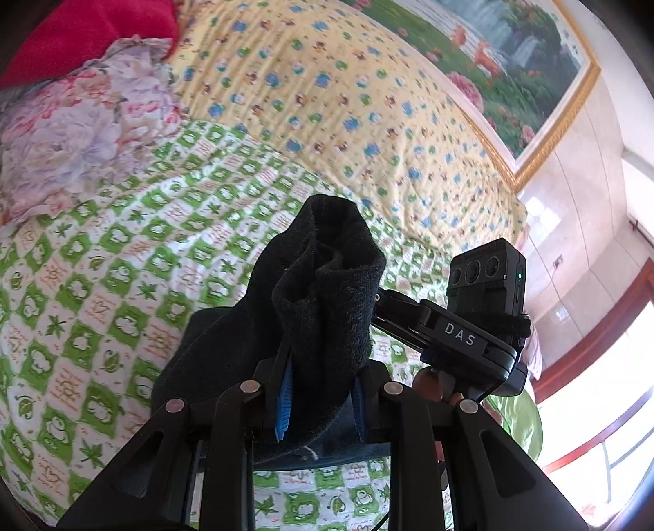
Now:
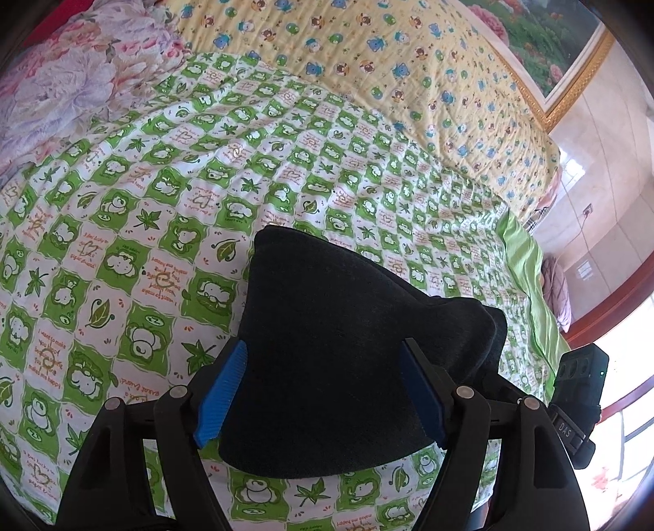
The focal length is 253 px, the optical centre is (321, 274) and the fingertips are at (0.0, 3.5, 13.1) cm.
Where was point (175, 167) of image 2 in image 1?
[169, 245]
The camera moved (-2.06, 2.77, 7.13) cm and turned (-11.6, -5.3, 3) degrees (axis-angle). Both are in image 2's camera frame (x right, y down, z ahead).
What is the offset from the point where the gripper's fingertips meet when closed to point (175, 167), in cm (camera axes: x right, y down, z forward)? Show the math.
In image 1: (169, 245)
Lens distortion: too large to triangulate
Depth by eye ≈ 22.2 cm
Right of the camera ≈ -15.7 cm
Down from the camera ≈ -11.6 cm
Offset = (right, down, depth) - fingertips = (-15.7, -11.6, 22.2) - (0.0, 3.5, 13.1) = (-15.7, -15.1, 9.1) cm
Would closing now pinch that exact spot? no
